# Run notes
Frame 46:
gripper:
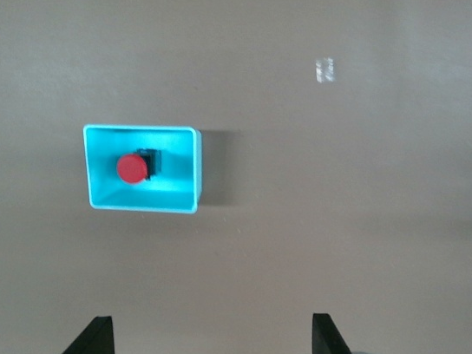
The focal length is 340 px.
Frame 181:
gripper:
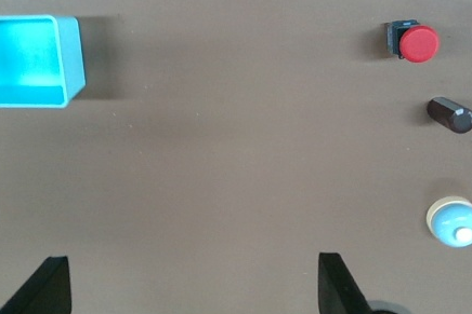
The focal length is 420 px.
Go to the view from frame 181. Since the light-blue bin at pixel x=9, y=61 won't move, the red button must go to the left in the image to meet it.
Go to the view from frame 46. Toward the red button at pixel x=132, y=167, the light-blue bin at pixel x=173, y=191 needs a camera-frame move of 3.5 centimetres to the left, 2.8 centimetres up and 8.4 centimetres back.
